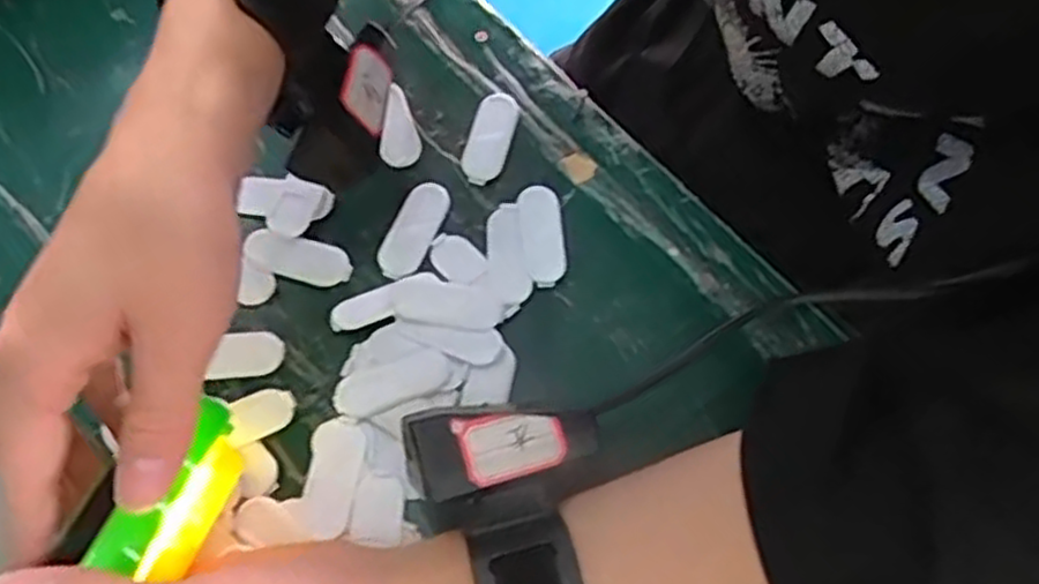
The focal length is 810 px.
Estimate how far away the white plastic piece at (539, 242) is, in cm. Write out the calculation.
Endpoints: (536, 185), (548, 288)
Real size ~ 4.9 cm
Size in pixels = sqrt((548 - 536)**2 + (288 - 185)**2) = 104 px
Distance from the camera = focal length * real size / size in pixels = 810 * 4.9 / 104 = 38.2 cm
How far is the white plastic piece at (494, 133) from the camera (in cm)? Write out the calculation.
Endpoints: (503, 92), (474, 184)
Real size ~ 4.7 cm
Size in pixels = sqrt((503 - 474)**2 + (184 - 92)**2) = 96 px
Distance from the camera = focal length * real size / size in pixels = 810 * 4.7 / 96 = 39.7 cm
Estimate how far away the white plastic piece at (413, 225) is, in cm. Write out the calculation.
Endpoints: (438, 184), (388, 278)
Real size ~ 5.0 cm
Size in pixels = sqrt((438 - 388)**2 + (278 - 184)**2) = 106 px
Distance from the camera = focal length * real size / size in pixels = 810 * 5.0 / 106 = 38.2 cm
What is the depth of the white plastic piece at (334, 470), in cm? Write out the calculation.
Endpoints: (343, 416), (324, 539)
Real size ~ 5.1 cm
Size in pixels = sqrt((343 - 324)**2 + (539 - 416)**2) = 124 px
Distance from the camera = focal length * real size / size in pixels = 810 * 5.1 / 124 = 33.3 cm
